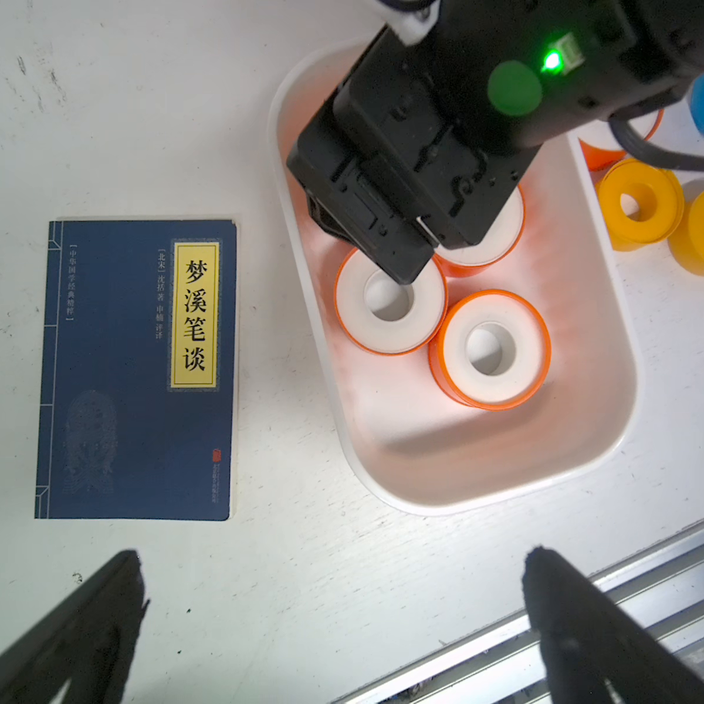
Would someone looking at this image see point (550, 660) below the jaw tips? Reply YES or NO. YES
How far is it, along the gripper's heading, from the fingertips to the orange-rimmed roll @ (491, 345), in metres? Around 0.178 metres
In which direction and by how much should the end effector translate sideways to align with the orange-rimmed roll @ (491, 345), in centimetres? 9.9 centimetres right
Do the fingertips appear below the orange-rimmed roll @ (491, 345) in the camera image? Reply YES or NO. YES
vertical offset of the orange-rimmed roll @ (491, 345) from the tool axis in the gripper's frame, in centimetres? 3.2 centimetres down
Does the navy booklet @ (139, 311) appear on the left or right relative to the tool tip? Left
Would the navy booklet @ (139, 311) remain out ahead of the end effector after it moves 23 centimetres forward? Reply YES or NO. NO
